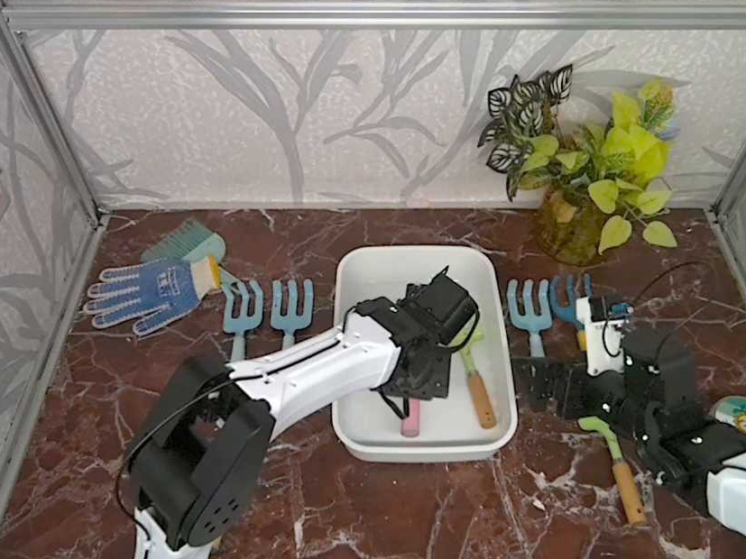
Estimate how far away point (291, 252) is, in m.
1.167
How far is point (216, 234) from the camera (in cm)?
117.9
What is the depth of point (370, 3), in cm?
96.2
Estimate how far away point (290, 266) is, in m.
1.144
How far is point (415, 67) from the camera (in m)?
1.054
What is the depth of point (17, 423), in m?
1.011
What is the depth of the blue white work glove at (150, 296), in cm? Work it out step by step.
True span: about 21.1 cm
Edges: (86, 301), (214, 292)
Span in the image = sqrt((214 - 86)^2 + (301 - 292)^2) = 128 px
Focal length: about 660 px
Depth = focal length * true span / span in the image = 660 * 21.1 / 128 = 108.8 cm
